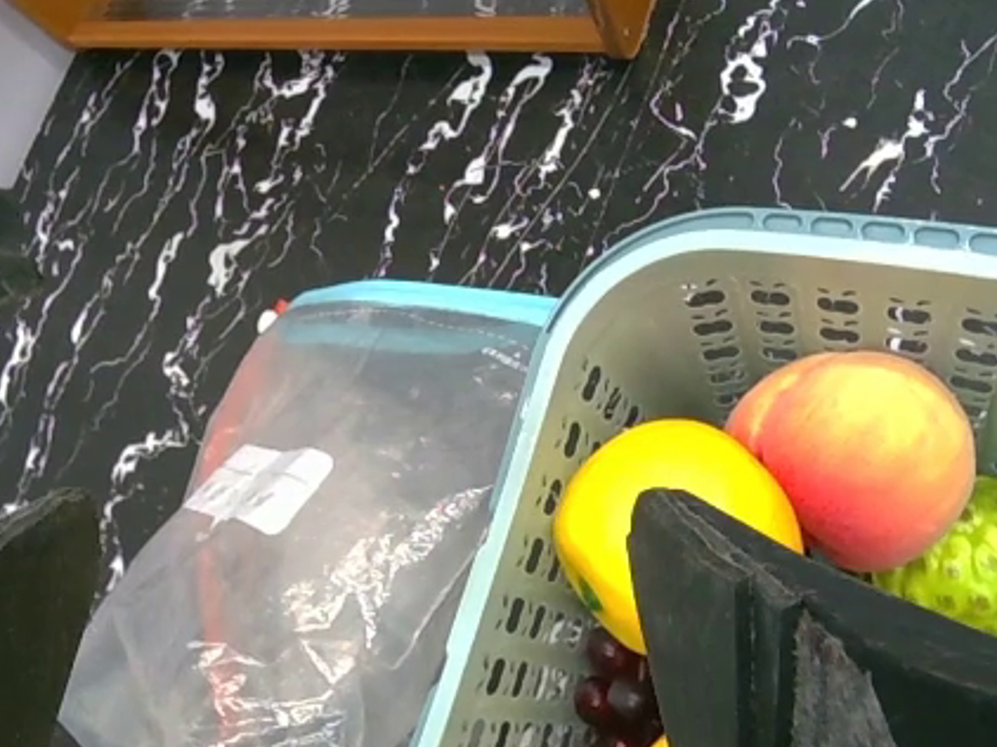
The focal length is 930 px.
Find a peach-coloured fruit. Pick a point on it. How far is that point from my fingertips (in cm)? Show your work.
Where the fingertips would meet: at (364, 506), depth ~ 14.9 cm
Peach-coloured fruit: at (851, 455), depth ~ 29.8 cm
Forward = object depth - fingertip depth = 29.8 - 14.9 = 14.9 cm
Right of the fingertips ~ 14.9 cm
Down from the fingertips ~ 0.1 cm
Total distance = sqrt(forward**2 + right**2 + down**2) = sqrt(14.9**2 + 14.9**2 + 0.1**2) = 21.1 cm
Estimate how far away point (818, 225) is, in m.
0.29
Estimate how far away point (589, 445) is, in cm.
34.8
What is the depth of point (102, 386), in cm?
65.7
